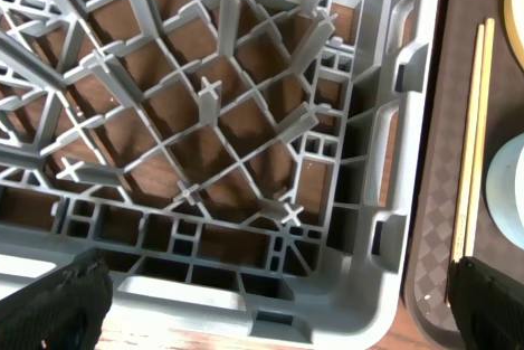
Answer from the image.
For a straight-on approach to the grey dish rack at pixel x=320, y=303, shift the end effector 3 cm to the right and 10 cm down.
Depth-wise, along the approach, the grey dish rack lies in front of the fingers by 8 cm.
